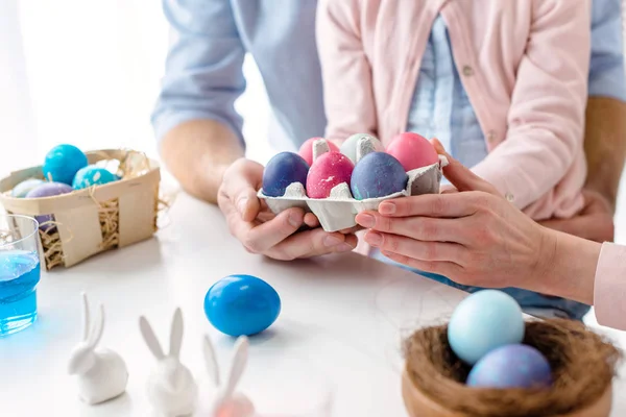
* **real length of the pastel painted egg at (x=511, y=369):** 2 inches
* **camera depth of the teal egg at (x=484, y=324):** 27 inches
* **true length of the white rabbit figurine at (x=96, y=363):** 3 inches
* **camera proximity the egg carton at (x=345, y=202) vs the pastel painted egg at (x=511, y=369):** The pastel painted egg
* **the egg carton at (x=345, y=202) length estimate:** 6 inches
